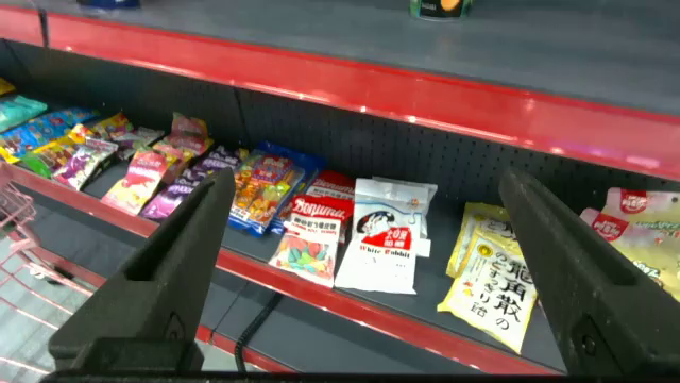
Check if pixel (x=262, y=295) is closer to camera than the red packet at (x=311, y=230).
No
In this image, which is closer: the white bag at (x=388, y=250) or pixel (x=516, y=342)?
pixel (x=516, y=342)
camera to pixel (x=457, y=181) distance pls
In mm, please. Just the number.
719
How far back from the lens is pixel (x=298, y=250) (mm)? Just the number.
651
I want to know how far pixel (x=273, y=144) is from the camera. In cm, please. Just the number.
83.4
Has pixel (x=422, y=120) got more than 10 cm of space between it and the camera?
Yes
